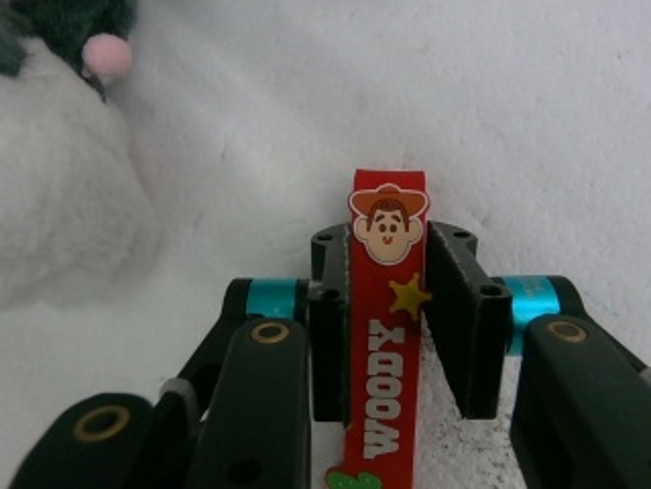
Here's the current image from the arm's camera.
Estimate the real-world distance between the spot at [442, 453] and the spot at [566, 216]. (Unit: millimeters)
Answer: Close to 66 mm.
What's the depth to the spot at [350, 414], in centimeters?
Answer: I'd estimate 8.5 cm.
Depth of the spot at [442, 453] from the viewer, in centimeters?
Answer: The depth is 10.5 cm.
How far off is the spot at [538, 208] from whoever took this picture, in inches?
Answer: Estimated at 4.3 in.
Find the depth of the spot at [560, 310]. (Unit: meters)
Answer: The depth is 0.075 m.
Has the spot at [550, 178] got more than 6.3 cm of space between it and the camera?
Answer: Yep
